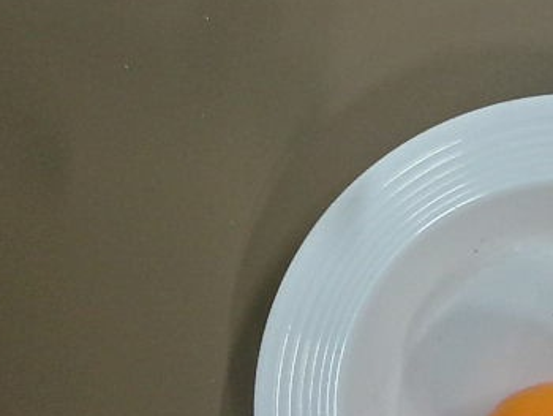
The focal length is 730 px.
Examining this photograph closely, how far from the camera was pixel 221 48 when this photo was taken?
0.286m

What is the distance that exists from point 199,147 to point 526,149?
12.4 centimetres

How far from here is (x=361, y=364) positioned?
10.46 inches

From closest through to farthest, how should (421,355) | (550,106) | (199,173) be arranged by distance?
(550,106) < (421,355) < (199,173)

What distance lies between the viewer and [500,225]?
0.257 meters

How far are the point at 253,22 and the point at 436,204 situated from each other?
101mm

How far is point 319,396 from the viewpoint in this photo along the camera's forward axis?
270mm

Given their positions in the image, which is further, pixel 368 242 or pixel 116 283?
pixel 116 283

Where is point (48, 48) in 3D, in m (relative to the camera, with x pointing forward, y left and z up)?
(0.291, 0.088, 0.062)

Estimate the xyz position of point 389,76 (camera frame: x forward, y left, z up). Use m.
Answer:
(0.282, -0.044, 0.051)

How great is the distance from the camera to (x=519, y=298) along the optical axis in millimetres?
275

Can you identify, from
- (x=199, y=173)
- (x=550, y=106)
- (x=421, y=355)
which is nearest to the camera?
(x=550, y=106)

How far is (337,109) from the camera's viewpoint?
0.285 metres

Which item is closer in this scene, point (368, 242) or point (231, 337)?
point (368, 242)

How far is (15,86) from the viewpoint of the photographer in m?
0.293

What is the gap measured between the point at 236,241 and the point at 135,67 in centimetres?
7.8

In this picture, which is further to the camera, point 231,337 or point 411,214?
point 231,337

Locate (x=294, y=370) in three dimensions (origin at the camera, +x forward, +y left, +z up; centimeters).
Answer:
(27.1, -0.7, -5.9)

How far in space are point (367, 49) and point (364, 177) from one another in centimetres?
5.5

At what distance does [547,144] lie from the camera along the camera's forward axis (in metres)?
0.247

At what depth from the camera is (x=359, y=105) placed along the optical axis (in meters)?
0.284

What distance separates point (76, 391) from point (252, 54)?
5.86 inches

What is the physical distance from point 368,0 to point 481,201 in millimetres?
90
